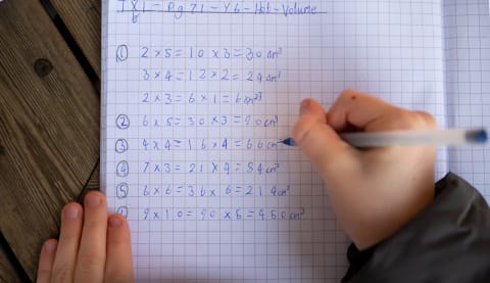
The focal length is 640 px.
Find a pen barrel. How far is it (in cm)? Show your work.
Position in the image: (411, 137)
Opposite edges: (343, 139), (483, 132)
Size in pixels = √((483 - 343)² + (139 - 132)²) = 140 px
Real size ≈ 7.8 cm
Distance from the camera = focal length × real size / size in pixels = 640 × 7.8 / 140 = 35.7 cm
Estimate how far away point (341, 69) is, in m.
0.452
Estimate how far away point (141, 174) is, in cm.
44.5
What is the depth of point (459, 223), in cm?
38.5
